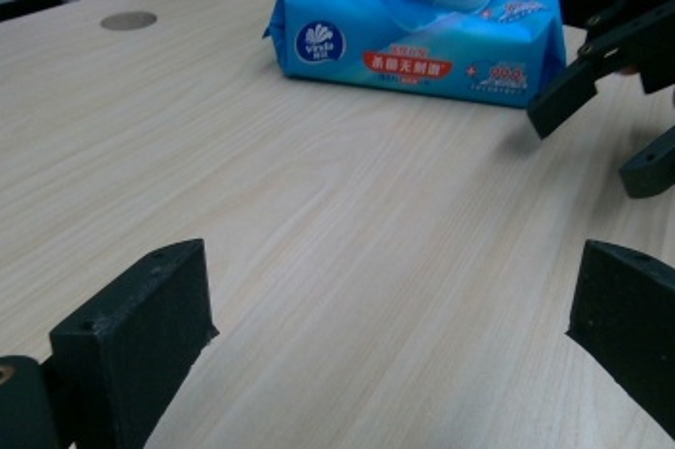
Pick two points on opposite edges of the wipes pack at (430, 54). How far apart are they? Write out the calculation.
Actual span ≈ 20.0 cm
Opposite edges: (276, 54), (565, 54)
Span in pixels = 565 - 276 = 289 px
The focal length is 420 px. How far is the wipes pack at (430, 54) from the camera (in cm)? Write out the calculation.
Depth = focal length · actual span / span in pixels = 420 · 20.0 / 289 = 29.1 cm
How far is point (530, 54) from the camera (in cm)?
26.7
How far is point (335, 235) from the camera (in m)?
0.207
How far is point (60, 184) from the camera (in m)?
0.226
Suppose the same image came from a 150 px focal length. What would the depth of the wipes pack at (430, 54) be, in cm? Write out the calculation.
Depth = focal length · actual span / span in pixels = 150 · 20.0 / 289 = 10.4 cm
